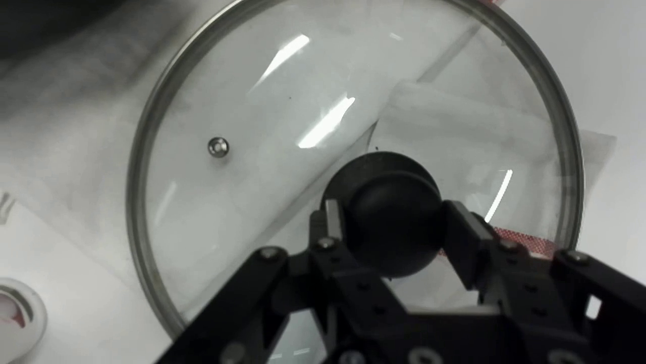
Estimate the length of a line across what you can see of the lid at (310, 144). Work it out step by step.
Real size ≈ 24.3 cm
Edges: (128, 186), (561, 88)
Size in pixels = √((561 - 128)² + (186 - 88)²) = 444 px
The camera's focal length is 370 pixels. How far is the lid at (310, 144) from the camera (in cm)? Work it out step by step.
Depth = focal length × real size / size in pixels = 370 × 24.3 / 444 = 20.2 cm
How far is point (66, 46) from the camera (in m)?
0.182
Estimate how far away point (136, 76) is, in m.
0.191
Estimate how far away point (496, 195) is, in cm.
22.5
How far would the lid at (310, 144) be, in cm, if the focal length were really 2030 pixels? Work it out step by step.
Depth = focal length × real size / size in pixels = 2030 × 24.3 / 444 = 111.1 cm
